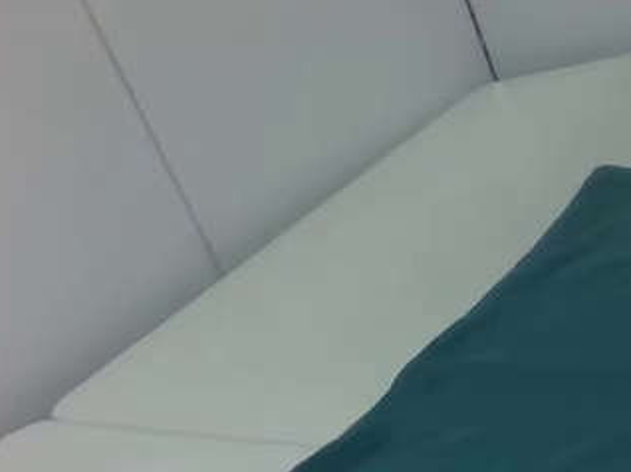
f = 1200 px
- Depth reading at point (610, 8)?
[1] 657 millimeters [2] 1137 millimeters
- [2] 1137 millimeters
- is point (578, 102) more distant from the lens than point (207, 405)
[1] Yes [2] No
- [1] Yes
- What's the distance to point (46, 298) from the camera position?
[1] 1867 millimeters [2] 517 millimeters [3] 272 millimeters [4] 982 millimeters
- [4] 982 millimeters
